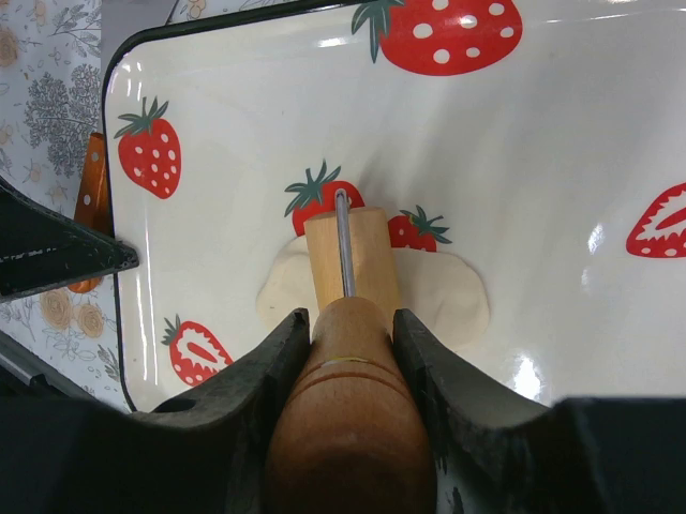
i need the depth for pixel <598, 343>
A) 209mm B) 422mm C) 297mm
A) 209mm
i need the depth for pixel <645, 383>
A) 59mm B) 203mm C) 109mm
B) 203mm
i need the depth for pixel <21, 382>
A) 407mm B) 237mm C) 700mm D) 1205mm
A) 407mm
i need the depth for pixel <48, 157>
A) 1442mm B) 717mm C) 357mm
C) 357mm
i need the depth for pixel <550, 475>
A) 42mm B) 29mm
A) 42mm
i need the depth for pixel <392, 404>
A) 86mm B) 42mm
A) 86mm
